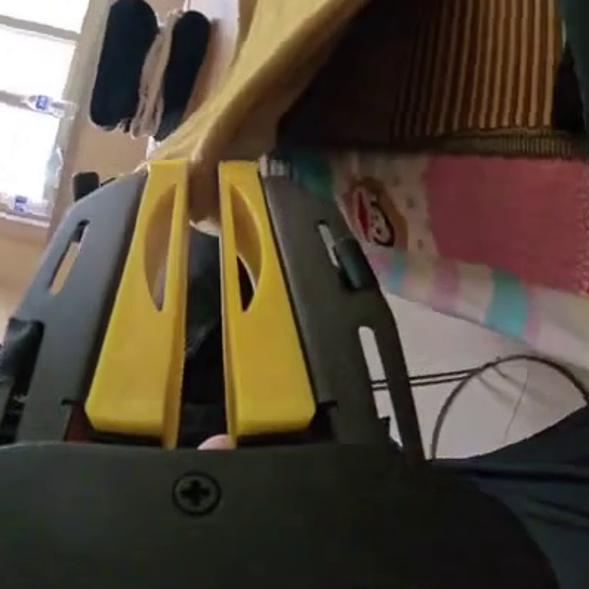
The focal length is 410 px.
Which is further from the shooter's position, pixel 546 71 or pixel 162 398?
pixel 546 71

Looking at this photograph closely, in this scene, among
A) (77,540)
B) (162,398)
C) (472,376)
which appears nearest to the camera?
(77,540)

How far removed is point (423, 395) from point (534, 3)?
1.073 metres

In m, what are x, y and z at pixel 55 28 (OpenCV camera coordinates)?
(-1.174, -1.293, 1.528)

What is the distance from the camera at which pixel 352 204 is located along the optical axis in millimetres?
362

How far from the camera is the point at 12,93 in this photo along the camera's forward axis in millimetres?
1557

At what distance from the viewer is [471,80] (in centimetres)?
23.6

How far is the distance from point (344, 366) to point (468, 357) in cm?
110.1

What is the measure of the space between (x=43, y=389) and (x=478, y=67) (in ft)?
0.926

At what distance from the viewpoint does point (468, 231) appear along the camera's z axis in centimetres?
27.2

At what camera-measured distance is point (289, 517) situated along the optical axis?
5.3 centimetres

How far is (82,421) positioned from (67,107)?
82.06 inches

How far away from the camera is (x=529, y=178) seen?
217 mm

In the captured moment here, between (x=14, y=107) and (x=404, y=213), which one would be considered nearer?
(x=404, y=213)

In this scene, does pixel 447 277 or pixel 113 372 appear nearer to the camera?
pixel 113 372

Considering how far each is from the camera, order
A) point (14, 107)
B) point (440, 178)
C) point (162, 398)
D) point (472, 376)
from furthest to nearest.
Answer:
point (14, 107) → point (472, 376) → point (440, 178) → point (162, 398)

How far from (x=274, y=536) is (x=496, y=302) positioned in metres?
0.267

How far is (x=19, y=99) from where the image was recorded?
1.578 meters

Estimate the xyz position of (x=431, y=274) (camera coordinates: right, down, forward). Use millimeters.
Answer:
(107, -12, 325)

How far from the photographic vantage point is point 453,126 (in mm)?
253

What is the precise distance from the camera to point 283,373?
0.074 meters

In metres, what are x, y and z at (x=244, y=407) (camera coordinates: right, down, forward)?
(-0.008, 0.019, 0.069)

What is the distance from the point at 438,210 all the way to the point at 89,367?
0.269 m
